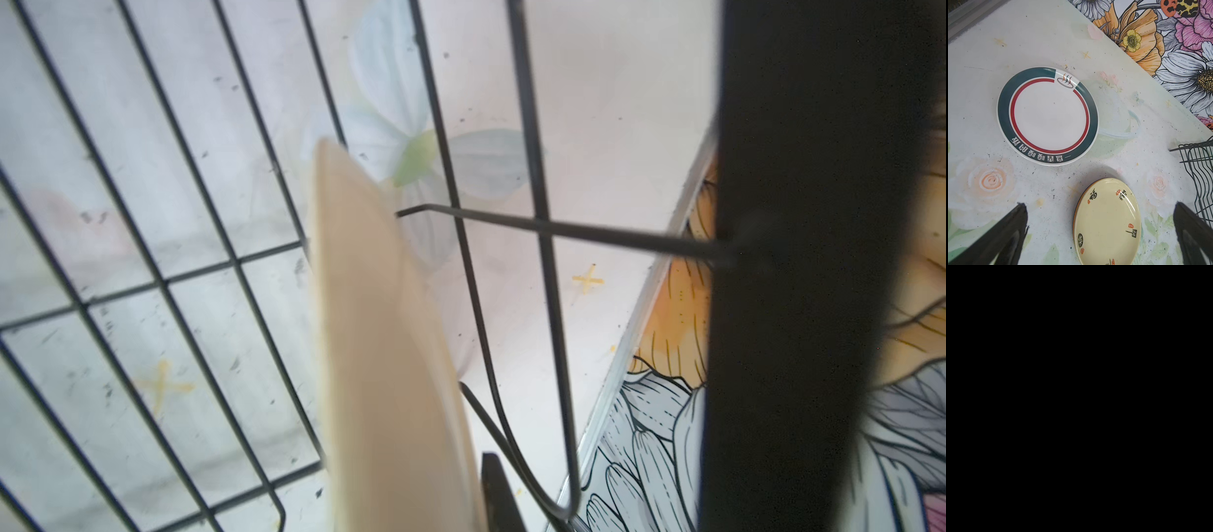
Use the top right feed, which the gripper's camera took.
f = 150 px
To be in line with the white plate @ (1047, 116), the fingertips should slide 9.8 centimeters to the left.
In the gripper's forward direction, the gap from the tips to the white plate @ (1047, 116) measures 20.0 centimeters.
